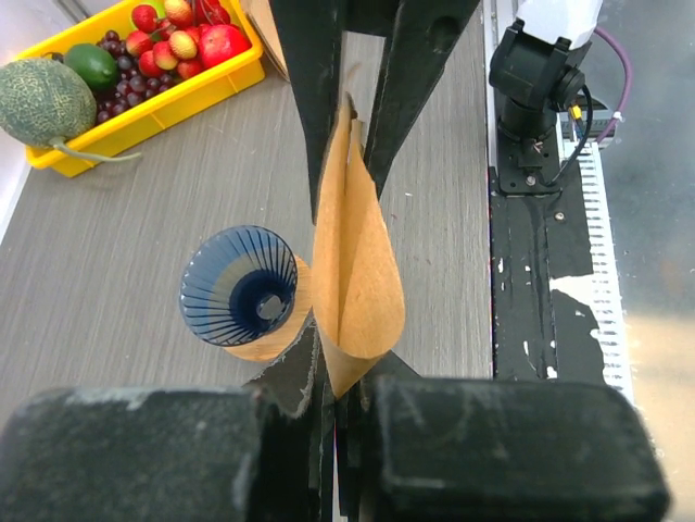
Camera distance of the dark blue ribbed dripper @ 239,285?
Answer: 37.2 cm or so.
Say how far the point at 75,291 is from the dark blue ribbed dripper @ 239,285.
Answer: About 34.6 cm.
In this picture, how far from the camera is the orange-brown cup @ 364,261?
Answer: About 8.4 cm from the camera.
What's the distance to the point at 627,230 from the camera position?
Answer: Somewhere near 47.0 cm.
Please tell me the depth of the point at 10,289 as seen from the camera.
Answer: The camera is 59.9 cm from the point at 10,289.
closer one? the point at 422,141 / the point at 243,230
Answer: The closer one is the point at 243,230.
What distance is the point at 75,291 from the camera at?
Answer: Looks like 57.7 cm.
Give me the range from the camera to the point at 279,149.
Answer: The point at 279,149 sits about 59.9 cm away.
